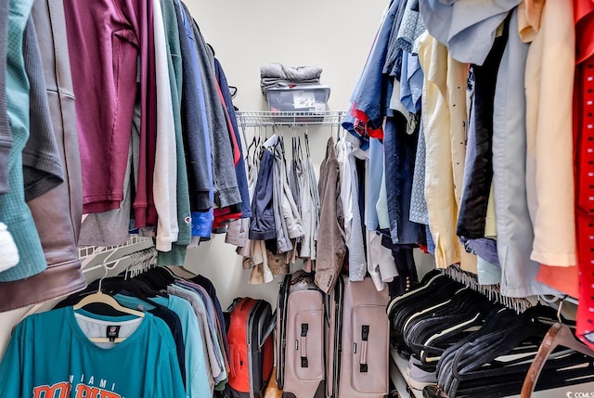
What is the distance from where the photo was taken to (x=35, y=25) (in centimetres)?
54

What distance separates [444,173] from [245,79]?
168cm

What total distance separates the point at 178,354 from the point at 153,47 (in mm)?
1014

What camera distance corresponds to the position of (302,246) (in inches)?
69.6

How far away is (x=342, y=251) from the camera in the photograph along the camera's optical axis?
5.50 feet

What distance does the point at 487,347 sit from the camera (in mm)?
955

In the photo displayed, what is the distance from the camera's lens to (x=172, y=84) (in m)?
0.83

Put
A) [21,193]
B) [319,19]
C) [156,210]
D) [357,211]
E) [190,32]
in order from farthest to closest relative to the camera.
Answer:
[319,19], [357,211], [190,32], [156,210], [21,193]

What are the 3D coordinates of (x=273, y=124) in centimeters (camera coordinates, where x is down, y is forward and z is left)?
(-47, 201, 15)

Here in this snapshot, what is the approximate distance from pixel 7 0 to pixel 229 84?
1.71 m

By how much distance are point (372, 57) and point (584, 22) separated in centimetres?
61

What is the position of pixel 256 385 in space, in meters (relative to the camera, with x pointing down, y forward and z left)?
(1.03, 1.75, 0.22)

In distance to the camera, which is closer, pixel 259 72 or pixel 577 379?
pixel 577 379

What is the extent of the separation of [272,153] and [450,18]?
1.22 meters

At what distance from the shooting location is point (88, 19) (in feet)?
2.37

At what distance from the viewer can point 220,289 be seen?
2115 mm

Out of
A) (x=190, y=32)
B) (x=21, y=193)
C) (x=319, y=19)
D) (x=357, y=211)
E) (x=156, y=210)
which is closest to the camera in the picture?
(x=21, y=193)

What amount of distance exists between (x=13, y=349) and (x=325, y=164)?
1493mm

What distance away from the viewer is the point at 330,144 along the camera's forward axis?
1775 millimetres

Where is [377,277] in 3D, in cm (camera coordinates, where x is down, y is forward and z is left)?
(40, 160, -40)

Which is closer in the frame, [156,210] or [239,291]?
[156,210]

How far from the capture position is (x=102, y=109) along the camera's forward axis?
721 millimetres

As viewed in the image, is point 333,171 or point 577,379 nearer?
point 577,379
